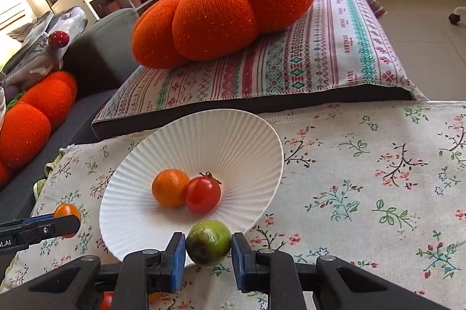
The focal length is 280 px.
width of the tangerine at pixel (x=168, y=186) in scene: 3.8 cm
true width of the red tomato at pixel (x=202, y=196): 4.1 cm
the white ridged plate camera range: 31.7 cm
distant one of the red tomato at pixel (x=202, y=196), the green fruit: the red tomato
